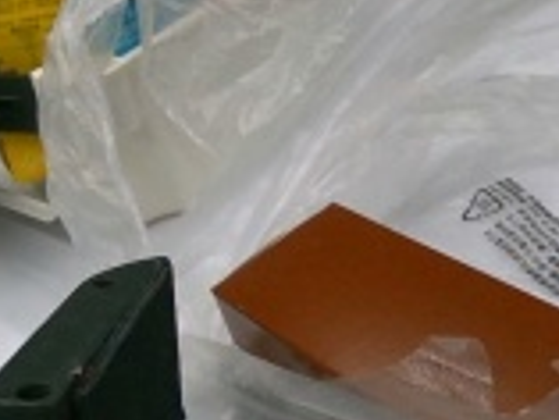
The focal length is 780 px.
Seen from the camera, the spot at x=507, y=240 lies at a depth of 10.9 in.
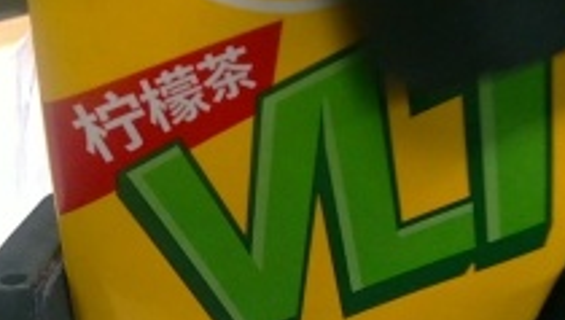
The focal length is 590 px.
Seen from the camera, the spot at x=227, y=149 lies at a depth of 2.4 in.
